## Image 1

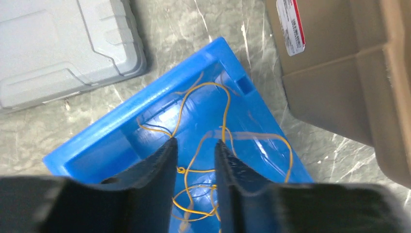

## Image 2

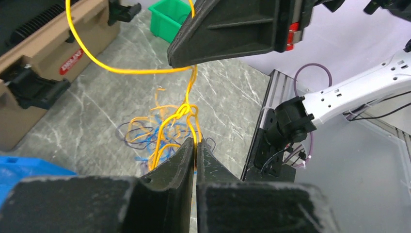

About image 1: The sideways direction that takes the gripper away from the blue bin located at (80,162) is right.
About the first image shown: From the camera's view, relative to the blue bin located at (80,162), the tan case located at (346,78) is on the right.
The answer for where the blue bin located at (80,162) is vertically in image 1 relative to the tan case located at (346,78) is down.
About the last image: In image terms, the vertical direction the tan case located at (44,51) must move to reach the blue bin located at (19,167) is down.
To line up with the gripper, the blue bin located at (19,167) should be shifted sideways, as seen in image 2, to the right.
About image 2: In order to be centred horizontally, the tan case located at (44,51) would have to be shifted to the right.
